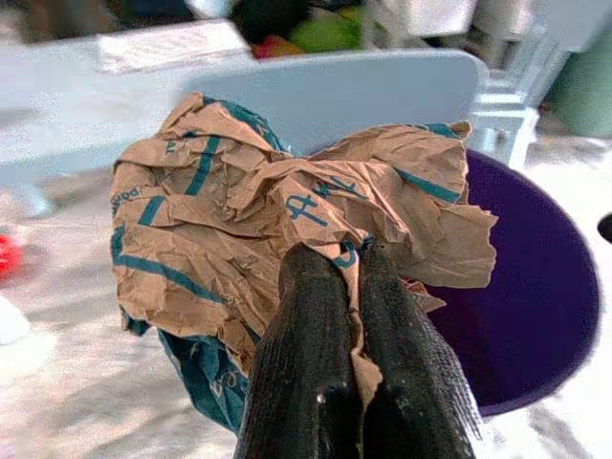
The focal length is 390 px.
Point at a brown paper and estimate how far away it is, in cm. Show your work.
Location: (211, 205)
Endpoints: (114, 222), (492, 264)
Size in pixels = sqrt((492 - 114)**2 + (264 - 222)**2) = 380 px
Physical size ~ 12.3 cm
Distance from the camera = focal length * physical size / size in pixels = 390 * 12.3 / 380 = 12.6 cm
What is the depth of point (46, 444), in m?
0.769
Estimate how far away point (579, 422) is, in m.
0.774
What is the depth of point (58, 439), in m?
0.775
